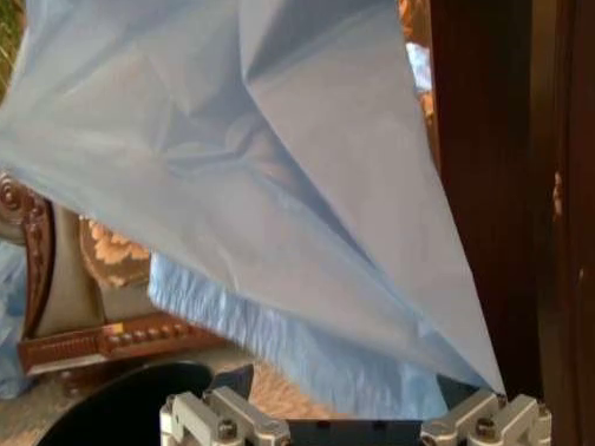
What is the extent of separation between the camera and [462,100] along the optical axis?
547 millimetres

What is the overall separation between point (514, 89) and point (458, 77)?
79mm

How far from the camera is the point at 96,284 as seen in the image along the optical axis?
3.550 ft

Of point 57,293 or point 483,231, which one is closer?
point 483,231

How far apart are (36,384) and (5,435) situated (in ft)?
0.785

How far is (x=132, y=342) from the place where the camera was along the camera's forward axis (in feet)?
3.552

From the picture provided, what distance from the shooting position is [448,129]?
0.556 meters

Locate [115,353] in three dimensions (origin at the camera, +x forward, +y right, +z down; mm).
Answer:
(1091, -510, 275)

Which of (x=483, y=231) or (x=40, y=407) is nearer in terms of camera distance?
(x=483, y=231)

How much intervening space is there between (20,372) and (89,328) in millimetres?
363

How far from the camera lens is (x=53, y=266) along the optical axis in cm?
107.8

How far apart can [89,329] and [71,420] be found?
0.669 m

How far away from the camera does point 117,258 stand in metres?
0.966

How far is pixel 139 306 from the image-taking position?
3.517ft

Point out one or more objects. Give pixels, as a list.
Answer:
- sheet (259,171)

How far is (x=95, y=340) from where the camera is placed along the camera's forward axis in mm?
1092

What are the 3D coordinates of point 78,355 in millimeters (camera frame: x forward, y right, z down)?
(1097, -613, 281)
